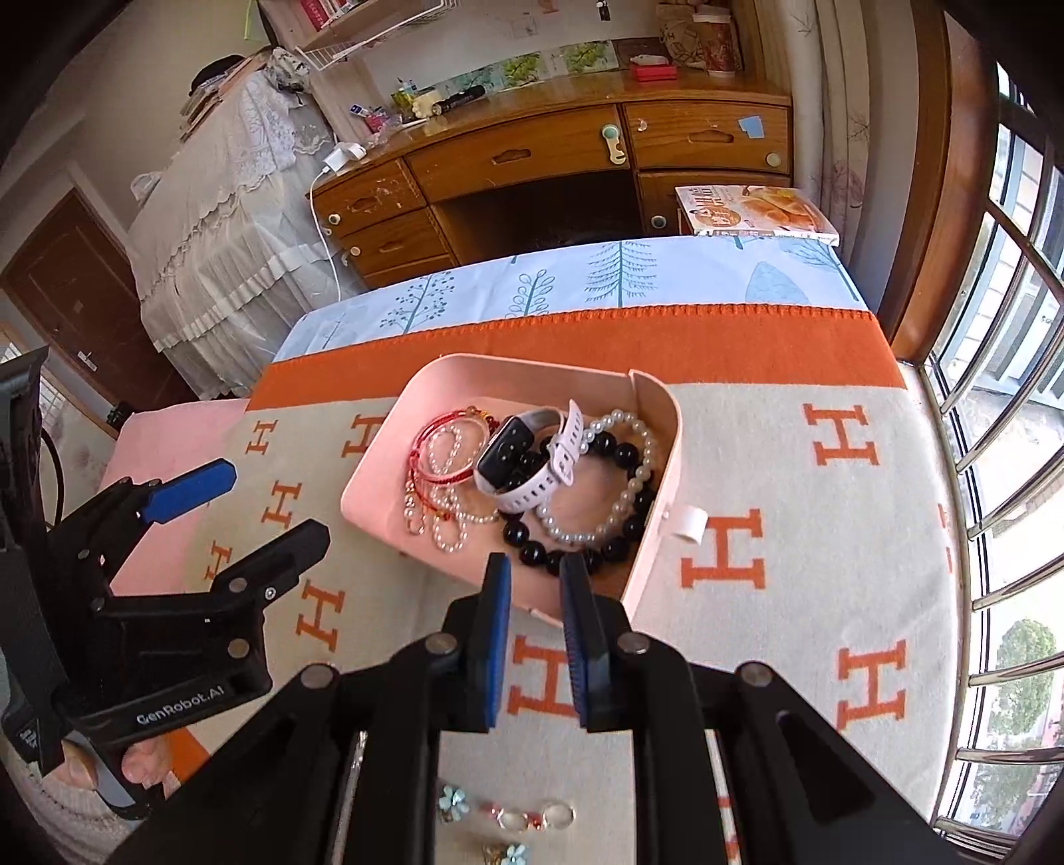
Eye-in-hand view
Question: If the camera fired its flash, would the pink-strapped watch catch more of that light than the wooden dresser? Return JSON.
Answer: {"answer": "yes"}

Question: If the pink-strapped watch and the wooden dresser were lined up directly in front of the lens without changing how far each is from it, which would be at least partly hidden, the pink-strapped watch or the wooden dresser? Return JSON.
Answer: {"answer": "the wooden dresser"}

